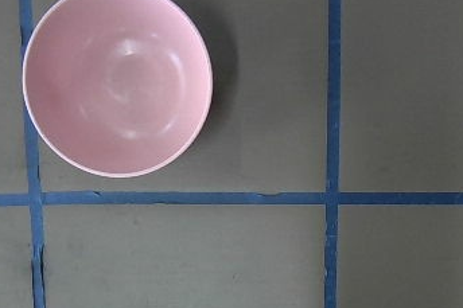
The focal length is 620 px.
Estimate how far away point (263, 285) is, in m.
0.51
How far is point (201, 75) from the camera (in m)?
0.45
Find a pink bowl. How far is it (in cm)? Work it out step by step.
Pixel: (117, 67)
Edge pixels: (23, 80), (211, 80)
Size in pixels = 211 − 23 = 188 px
Physical size ≈ 13.4 cm
Distance = focal length × physical size / size in pixels = 620 × 13.4 / 188 = 44.2 cm
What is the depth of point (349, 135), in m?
0.49
